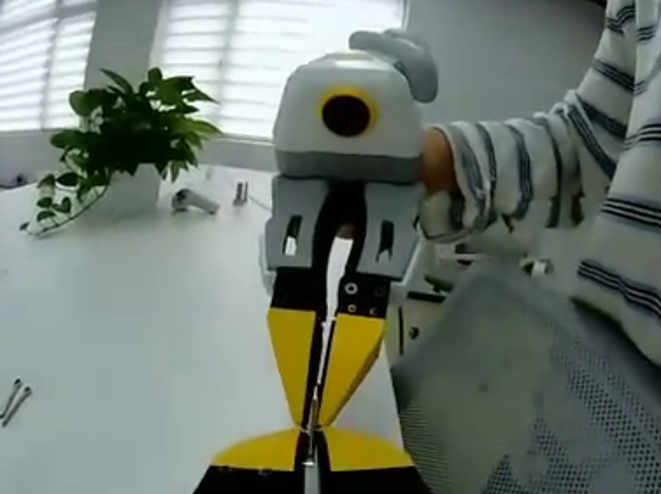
**Range to the striped black-and-white sleeve at 537,170? Reply in plain English.**
Depth: 0.29 m.

**Estimate how far from the lens point 71,2 is. Reply in plain English.**
About 2.14 m.

**please estimate depth for point 225,39
Reply in plain English.**
Its depth is about 2.22 m.

**What is the distance between the camera and point 48,105? Reply in plain English.**
Its depth is about 2.40 m.

**How far is point 56,127 from me, looking through this camera? Reply in plain English.**
Around 2.45 m.

